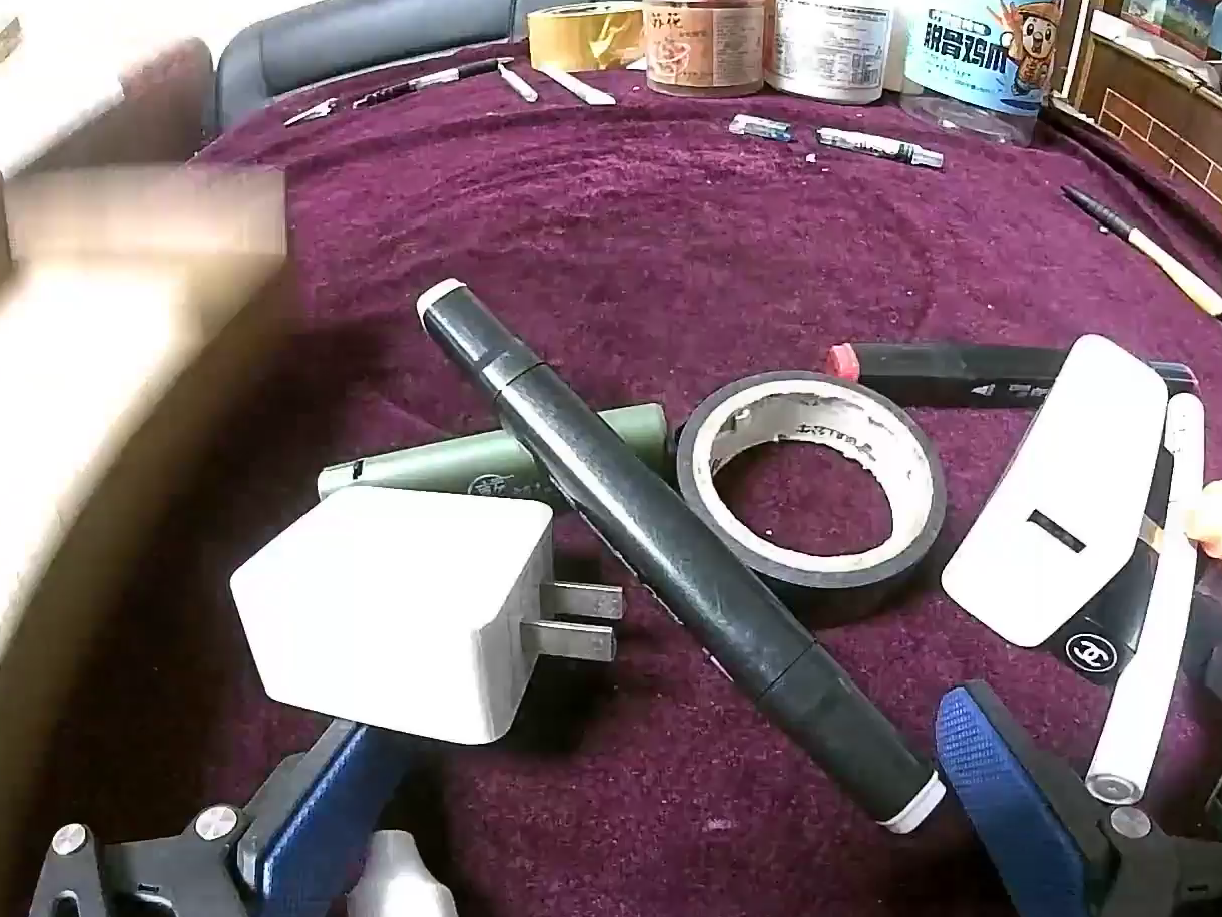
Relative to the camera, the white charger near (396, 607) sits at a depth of eighty millimetres.
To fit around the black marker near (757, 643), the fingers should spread fifteen millimetres.
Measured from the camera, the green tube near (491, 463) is one hundred twenty-seven millimetres away.
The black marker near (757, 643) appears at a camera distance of ninety-seven millimetres.
